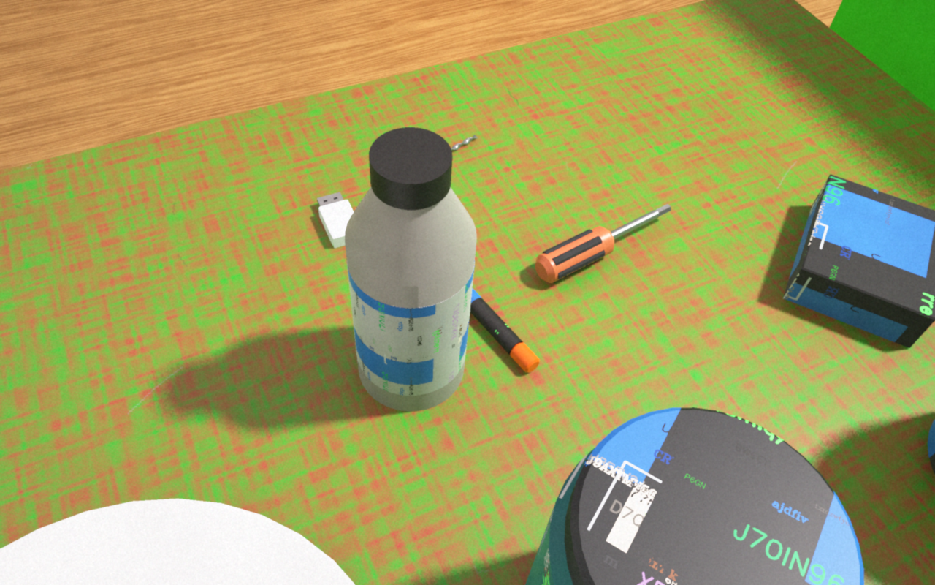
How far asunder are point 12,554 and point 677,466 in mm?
257

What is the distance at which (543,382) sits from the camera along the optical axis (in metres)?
0.384

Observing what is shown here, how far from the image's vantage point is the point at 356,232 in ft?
0.974

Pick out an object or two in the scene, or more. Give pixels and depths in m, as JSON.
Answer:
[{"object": "box", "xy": [867, 262], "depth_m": 0.409}, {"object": "bottle", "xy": [410, 273], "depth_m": 0.291}]

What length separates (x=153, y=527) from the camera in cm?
31.3

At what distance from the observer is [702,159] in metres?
0.493

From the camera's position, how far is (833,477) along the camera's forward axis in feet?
1.183

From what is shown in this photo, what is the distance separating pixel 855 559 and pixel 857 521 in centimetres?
15.6

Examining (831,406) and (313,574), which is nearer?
(313,574)

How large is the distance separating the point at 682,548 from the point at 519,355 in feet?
0.588

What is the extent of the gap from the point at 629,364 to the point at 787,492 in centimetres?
17.2

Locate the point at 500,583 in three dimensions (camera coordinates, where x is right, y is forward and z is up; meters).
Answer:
(0.014, 0.322, -0.122)

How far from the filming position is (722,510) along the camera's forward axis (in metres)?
0.219

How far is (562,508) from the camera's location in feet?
0.771

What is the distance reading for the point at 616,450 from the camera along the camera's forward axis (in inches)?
8.99

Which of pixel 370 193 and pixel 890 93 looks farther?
pixel 890 93

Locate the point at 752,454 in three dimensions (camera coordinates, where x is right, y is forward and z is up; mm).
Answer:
(85, 230, -48)

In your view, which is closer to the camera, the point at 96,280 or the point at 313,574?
the point at 313,574
